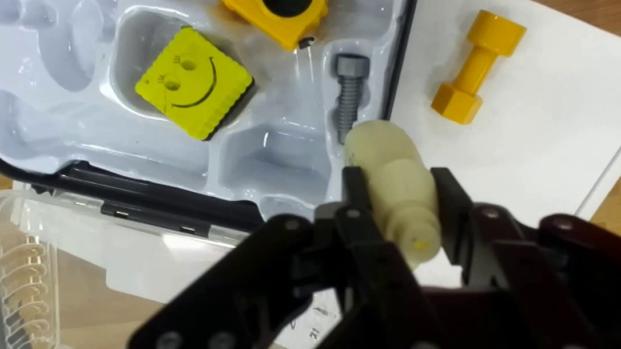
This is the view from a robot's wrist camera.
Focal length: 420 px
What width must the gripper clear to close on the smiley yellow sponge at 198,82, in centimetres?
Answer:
5.2 cm.
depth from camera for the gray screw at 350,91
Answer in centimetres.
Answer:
24.2 cm.
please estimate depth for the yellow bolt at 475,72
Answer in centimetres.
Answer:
26.1 cm.
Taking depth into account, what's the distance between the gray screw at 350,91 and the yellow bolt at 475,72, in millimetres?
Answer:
83 mm.
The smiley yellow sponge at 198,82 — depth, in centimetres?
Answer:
24.2 cm.
